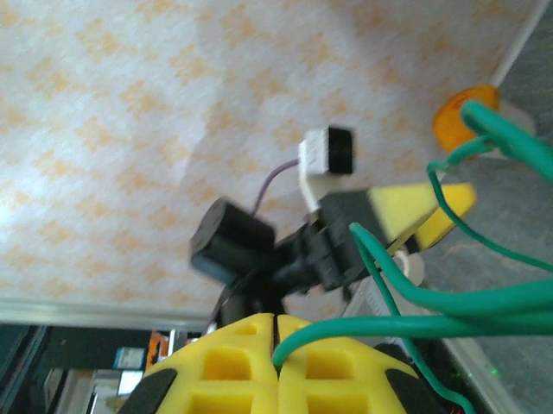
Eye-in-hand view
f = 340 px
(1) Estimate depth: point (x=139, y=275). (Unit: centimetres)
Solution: Point (x=139, y=275) sits 70.4 cm from the camera.
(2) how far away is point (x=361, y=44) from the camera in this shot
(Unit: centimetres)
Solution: The distance between the lens and point (x=361, y=44) is 53.1 cm.
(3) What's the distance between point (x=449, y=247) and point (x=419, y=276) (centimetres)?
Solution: A string stretched from point (x=449, y=247) to point (x=419, y=276) would measure 8.0 cm.
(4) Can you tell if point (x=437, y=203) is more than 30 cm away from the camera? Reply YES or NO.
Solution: NO
